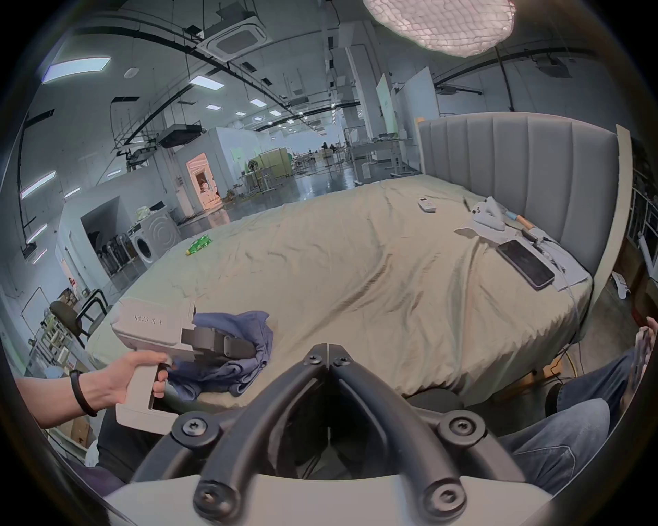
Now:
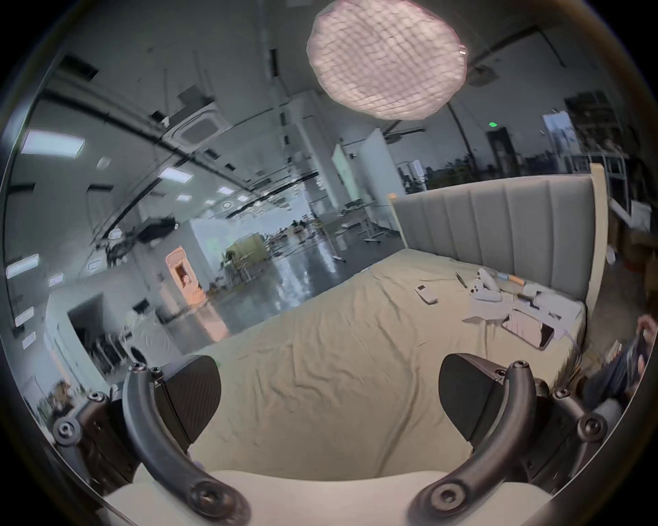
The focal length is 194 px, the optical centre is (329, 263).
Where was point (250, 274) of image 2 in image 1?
[269, 186]
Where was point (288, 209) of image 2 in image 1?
[322, 133]
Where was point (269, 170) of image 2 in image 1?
[308, 90]
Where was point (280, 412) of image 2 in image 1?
[243, 273]
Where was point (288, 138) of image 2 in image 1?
[333, 62]
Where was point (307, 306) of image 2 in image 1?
[310, 201]
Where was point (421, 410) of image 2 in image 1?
[378, 291]
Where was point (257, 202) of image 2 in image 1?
[290, 120]
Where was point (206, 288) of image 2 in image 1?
[223, 195]
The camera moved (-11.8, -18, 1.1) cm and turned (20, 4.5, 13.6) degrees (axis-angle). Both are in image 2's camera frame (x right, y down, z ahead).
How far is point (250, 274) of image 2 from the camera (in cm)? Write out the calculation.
Same point in image 1: (269, 186)
Lens distortion: small
With the camera's turn undone = (269, 186) rotated by (-20, -4.5, -13.6) degrees = (248, 273)
Parallax in x = 248 − 250 = -2 px, too small to triangulate
Depth by eye ≈ 571.6 cm
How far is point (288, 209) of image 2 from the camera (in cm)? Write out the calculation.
Same point in image 1: (322, 133)
Lens distortion: too large to triangulate
Depth by eye ≈ 734.7 cm
